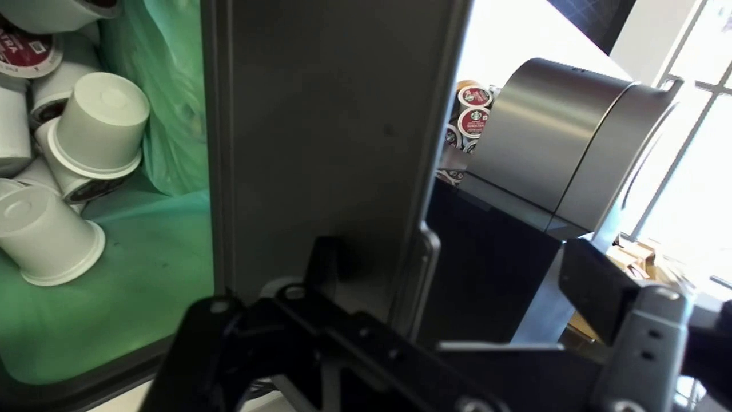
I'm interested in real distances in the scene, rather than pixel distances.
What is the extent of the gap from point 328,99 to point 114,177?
189 millimetres

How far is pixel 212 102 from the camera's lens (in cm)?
18.9

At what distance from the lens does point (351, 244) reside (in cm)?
15.0

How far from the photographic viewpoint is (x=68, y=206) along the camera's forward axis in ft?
0.851

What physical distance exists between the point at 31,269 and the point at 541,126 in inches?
14.89

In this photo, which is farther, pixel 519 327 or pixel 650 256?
pixel 650 256

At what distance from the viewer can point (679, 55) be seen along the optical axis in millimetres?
3012

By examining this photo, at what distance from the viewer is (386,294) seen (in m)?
0.147

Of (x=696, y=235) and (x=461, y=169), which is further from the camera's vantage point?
(x=696, y=235)

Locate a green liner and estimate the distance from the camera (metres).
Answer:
(154, 257), 0.261 metres

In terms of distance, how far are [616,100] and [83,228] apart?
0.396 metres

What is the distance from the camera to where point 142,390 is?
0.231 metres

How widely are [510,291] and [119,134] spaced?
26.5 centimetres

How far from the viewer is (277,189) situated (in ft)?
0.566

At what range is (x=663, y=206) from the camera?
10.659ft

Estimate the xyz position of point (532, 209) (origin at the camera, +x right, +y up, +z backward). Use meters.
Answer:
(0.131, -0.002, -0.337)

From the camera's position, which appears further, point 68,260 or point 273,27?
point 68,260

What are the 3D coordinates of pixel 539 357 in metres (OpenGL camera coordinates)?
(0.038, -0.033, -0.093)
